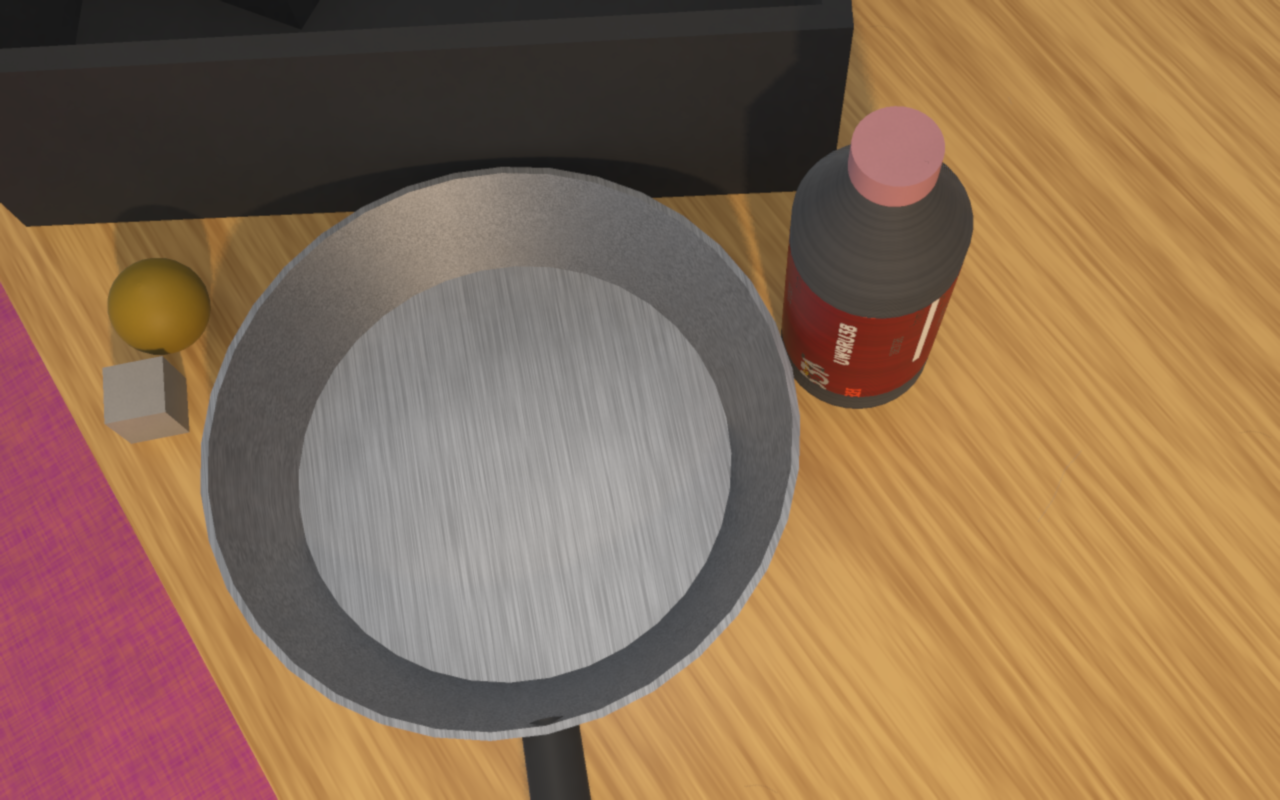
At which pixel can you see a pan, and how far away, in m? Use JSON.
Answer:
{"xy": [501, 458], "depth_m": 0.553}

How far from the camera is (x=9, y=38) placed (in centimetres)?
58.5

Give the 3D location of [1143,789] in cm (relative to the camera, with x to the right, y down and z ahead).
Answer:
(19.2, 14.8, 49.3)

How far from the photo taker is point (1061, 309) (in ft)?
1.85

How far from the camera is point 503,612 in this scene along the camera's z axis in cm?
52.9

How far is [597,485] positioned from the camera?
54.6 centimetres

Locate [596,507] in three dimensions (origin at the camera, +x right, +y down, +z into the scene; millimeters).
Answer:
(-18, 45, 542)

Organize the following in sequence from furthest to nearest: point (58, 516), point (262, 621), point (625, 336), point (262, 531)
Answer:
point (58, 516) > point (625, 336) > point (262, 531) > point (262, 621)

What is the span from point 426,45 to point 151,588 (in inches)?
41.08

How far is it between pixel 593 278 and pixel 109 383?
0.21m

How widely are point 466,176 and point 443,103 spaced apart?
0.134ft

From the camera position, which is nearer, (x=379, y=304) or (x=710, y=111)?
(x=710, y=111)

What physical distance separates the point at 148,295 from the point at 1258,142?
496 mm

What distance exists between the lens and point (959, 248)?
45.1 cm

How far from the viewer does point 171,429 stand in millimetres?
564

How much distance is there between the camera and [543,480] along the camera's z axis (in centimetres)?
54.8

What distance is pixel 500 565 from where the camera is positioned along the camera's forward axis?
0.54m

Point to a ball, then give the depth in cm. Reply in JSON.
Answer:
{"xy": [158, 306], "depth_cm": 55.0}

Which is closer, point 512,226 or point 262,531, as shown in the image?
point 262,531
